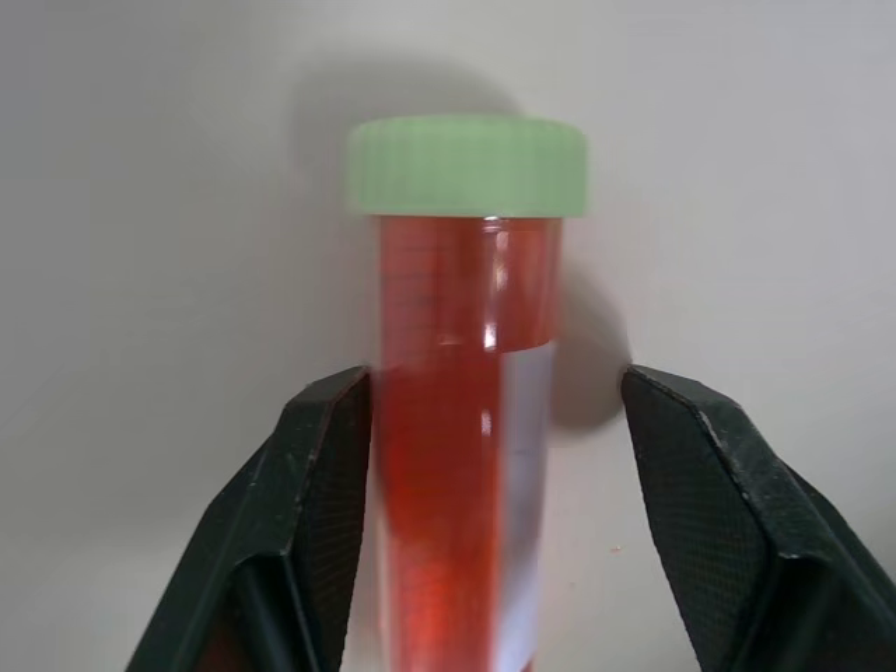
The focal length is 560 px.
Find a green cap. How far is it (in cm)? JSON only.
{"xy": [450, 167], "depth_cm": 7.3}
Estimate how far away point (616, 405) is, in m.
0.101
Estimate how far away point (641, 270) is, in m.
0.095
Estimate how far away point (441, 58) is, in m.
0.089
